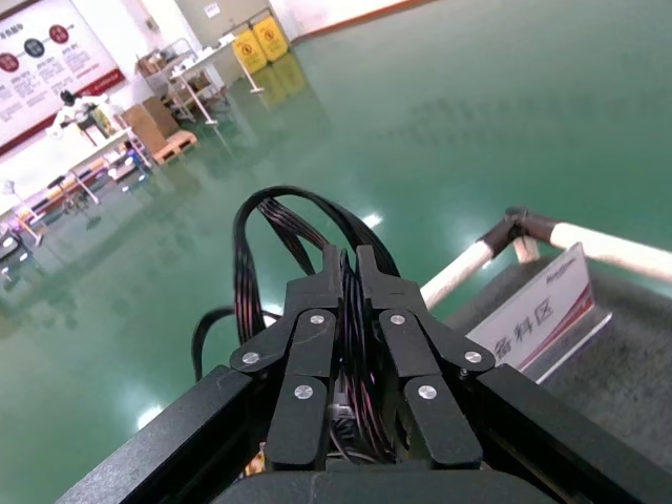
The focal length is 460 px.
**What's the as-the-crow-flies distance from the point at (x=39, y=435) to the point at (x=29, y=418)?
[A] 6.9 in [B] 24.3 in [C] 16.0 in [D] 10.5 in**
D

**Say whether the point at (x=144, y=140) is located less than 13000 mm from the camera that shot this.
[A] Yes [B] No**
A

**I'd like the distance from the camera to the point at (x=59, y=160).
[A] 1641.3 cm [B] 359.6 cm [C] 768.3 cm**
C

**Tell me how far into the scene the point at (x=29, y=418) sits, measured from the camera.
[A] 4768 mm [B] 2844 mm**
B

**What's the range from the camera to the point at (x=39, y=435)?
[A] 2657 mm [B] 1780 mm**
A

